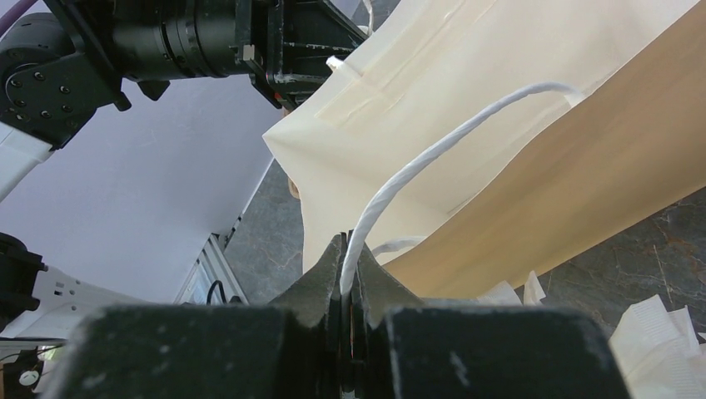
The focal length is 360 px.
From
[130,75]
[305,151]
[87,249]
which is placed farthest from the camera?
[87,249]

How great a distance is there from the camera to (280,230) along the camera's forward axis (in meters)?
0.666

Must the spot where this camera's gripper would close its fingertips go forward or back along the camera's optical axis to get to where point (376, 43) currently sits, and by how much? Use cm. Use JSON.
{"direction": "forward", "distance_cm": 5.2}

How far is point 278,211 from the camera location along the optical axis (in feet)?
2.256

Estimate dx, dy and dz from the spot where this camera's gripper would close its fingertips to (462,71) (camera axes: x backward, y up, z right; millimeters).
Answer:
(-63, 94, 68)

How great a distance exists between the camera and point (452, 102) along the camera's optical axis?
0.718 ft

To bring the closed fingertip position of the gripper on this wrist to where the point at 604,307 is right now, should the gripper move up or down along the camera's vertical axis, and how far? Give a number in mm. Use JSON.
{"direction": "down", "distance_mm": 76}

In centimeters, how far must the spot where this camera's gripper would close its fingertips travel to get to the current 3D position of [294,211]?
51.5

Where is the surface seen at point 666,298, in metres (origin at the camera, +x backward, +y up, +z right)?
(-0.284, -0.077, 0.251)

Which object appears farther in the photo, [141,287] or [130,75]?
[141,287]

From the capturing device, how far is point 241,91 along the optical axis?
29.23 inches

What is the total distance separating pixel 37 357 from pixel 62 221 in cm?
33.4

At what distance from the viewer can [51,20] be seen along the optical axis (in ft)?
0.795

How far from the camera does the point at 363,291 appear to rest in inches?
3.41

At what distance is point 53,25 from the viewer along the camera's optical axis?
0.781 ft

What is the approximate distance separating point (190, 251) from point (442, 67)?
2.593 feet

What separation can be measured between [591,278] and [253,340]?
37.0 centimetres

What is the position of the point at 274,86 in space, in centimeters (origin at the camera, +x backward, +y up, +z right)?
(-22.9, 7.3, -4.9)

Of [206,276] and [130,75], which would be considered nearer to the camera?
[130,75]

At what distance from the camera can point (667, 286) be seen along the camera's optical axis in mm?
285

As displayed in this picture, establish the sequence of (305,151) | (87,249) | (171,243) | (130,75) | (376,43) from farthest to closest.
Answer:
(171,243), (87,249), (130,75), (305,151), (376,43)

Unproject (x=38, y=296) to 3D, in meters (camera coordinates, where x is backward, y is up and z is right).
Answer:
(-0.366, -0.098, -0.321)

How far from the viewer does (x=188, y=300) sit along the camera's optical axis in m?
0.830

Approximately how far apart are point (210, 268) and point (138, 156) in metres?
0.279

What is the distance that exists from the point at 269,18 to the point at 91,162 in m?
0.599

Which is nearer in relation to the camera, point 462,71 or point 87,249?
point 462,71

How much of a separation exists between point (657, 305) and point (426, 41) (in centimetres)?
16.3
